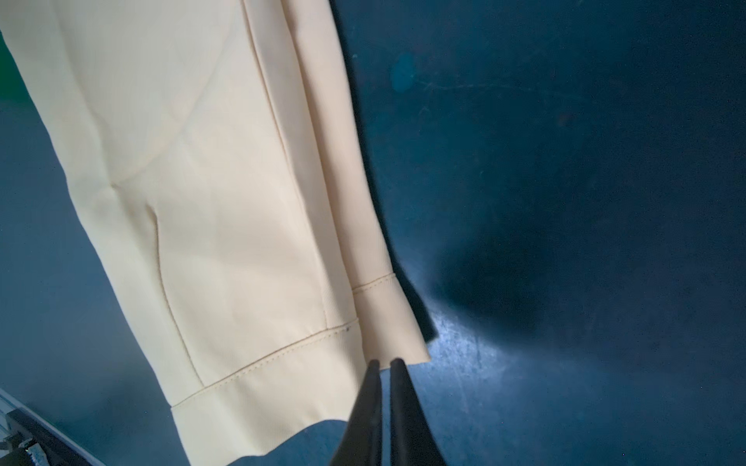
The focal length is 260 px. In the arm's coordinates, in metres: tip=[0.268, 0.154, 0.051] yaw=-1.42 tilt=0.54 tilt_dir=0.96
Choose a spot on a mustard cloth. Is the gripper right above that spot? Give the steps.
Mustard cloth: pixel (190, 98)
Where the gripper would land: (408, 328)
Offset right in the picture ~ -0.126 m
Offset up in the picture ~ 0.113 m
Picture right, in the arm's axes = (cos(yaw), sin(yaw)) = (cos(-1.42), sin(-1.42)) = (0.150, -0.989)
Picture up, in the arm's axes = (-sin(yaw), cos(yaw)) = (0.989, 0.150)
Move = offset right * picture right + offset up * picture up = -0.126 * (0.150, -0.989) + 0.113 * (0.989, 0.150) = (0.093, 0.142) m
Goal = tip + move = (0.268, 0.154) + (0.093, 0.142) = (0.361, 0.296) m
Length of the move = sqrt(0.093**2 + 0.142**2) = 0.170 m
Lined up (within 0.02 m)? 0.170 >= 0.02, so no
